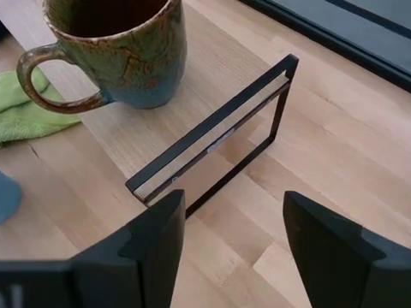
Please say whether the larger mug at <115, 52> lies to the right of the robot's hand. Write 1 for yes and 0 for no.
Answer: 0
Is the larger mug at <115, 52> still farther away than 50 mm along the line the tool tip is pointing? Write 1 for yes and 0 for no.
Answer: 1
